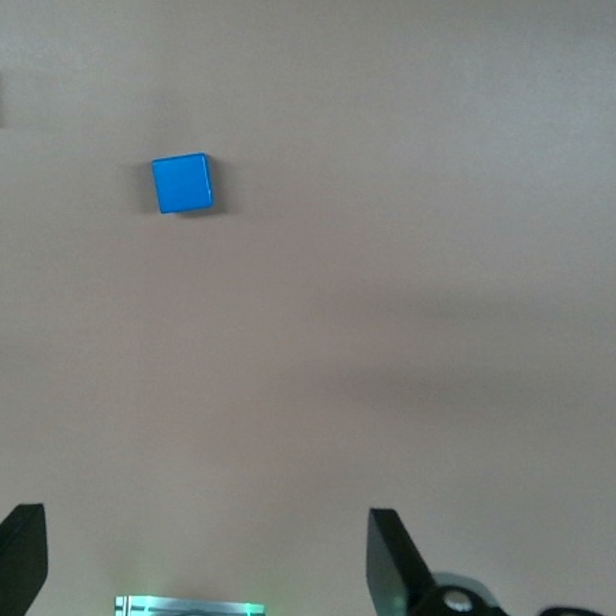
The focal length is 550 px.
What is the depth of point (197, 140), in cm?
54.1
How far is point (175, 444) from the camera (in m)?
0.639
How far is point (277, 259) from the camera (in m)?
0.580
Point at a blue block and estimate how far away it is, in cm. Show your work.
Location: (181, 177)
Edge pixels: (156, 187), (209, 179)
Size in the image = √((209 − 156)² + (187 − 179)²) = 54 px
Physical size ≈ 5.0 cm
Distance from the camera = focal length × physical size / size in the image = 550 × 5.0 / 54 = 50.9 cm
